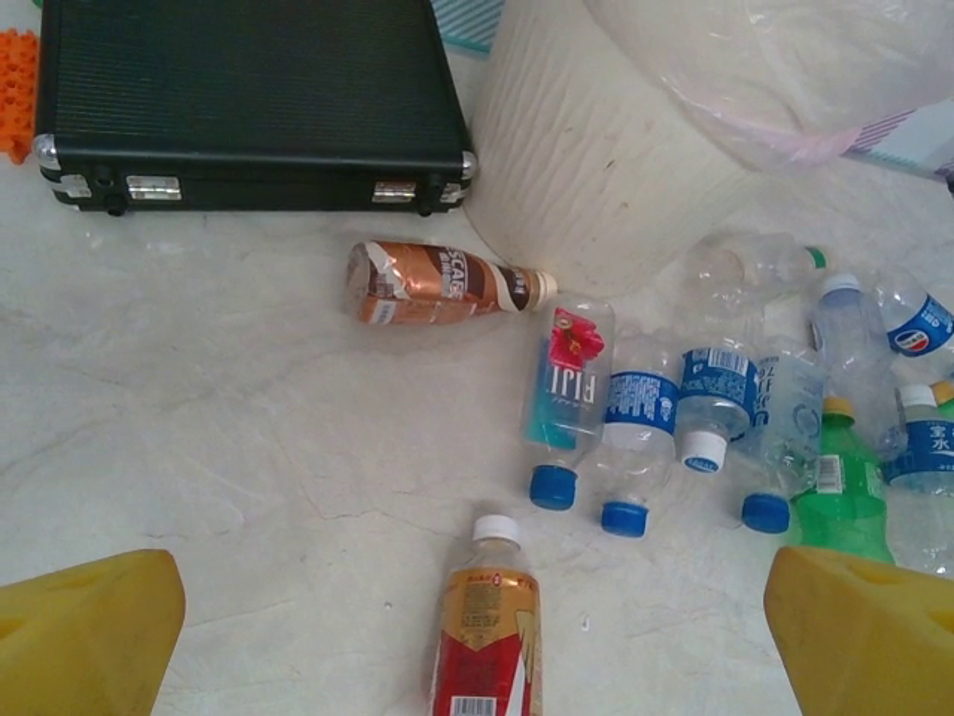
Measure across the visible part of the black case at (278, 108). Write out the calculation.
Real size ≈ 29.3 cm
Edge pixels: (36, 108), (459, 108)
Apparent size = 459 - 36 = 423 px
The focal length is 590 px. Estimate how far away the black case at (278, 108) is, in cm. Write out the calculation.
Distance = focal length * real size / apparent size = 590 * 29.3 / 423 = 40.9 cm
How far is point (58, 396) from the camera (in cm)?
36.2
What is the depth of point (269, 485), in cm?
37.7
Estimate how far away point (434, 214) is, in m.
0.505
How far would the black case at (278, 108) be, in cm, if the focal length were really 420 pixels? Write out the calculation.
Distance = focal length * real size / apparent size = 420 * 29.3 / 423 = 29.1 cm
